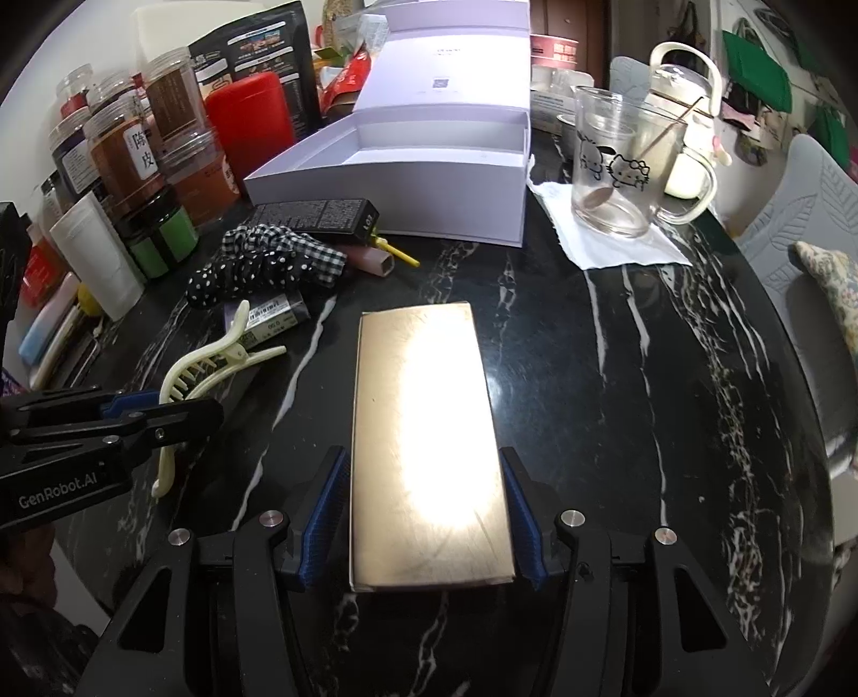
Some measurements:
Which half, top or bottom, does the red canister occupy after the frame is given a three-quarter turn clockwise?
bottom
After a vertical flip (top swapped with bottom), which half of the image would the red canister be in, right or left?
left
